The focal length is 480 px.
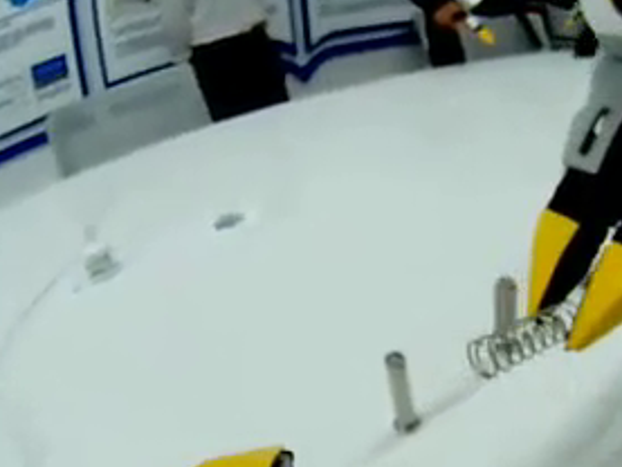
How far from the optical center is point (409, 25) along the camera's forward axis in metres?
2.497

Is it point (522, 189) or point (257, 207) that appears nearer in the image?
point (522, 189)

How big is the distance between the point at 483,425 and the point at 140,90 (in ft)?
3.646

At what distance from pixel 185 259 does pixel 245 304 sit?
137mm

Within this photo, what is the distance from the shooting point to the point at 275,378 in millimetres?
337

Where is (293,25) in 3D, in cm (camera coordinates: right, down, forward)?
(-14.2, -102.5, 224.5)

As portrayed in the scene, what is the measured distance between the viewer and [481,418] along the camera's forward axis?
0.261m

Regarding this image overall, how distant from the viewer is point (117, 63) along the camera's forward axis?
194.9 cm

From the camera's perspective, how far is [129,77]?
1.998 metres

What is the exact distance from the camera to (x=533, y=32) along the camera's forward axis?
1.414 m

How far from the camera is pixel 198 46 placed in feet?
5.469

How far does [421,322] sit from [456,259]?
0.093m

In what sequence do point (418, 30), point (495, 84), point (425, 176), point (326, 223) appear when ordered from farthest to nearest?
point (418, 30), point (495, 84), point (425, 176), point (326, 223)

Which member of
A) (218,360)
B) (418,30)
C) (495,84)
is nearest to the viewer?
(218,360)

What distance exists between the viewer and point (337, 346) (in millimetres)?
352

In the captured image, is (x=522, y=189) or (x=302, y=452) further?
(x=522, y=189)

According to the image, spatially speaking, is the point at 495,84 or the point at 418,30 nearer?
the point at 495,84

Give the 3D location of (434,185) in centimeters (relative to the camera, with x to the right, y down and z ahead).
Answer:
(15.1, -6.0, 57.0)

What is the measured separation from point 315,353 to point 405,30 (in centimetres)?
252.9

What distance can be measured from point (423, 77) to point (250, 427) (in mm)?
1118

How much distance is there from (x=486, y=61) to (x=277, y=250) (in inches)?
46.02

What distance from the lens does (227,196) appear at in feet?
2.192

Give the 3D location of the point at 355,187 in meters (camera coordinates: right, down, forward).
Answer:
(0.057, -0.059, 0.612)
